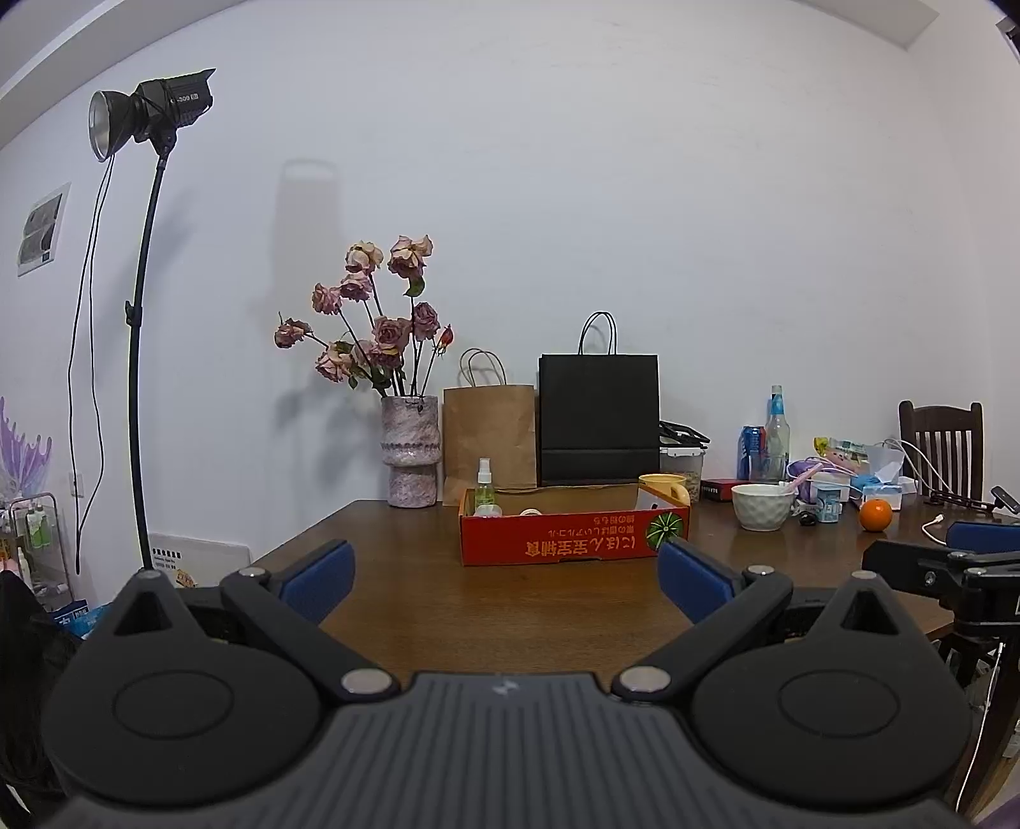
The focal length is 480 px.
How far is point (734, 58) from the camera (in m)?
1.044
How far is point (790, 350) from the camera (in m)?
1.076
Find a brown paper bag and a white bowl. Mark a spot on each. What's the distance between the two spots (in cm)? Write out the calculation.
Brown paper bag: pixel (486, 421), depth ≈ 105.0 cm
White bowl: pixel (759, 505), depth ≈ 71.9 cm
Difference in the image plane ≈ 49.3 cm
Depth difference = 105.0 - 71.9 = 33.1 cm
Distance = √(difference in the image plane² + depth difference²) = √(49.3² + 33.1²) = 59.4 cm
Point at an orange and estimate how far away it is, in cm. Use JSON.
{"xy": [876, 513], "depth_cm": 63.0}
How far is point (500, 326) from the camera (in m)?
1.101
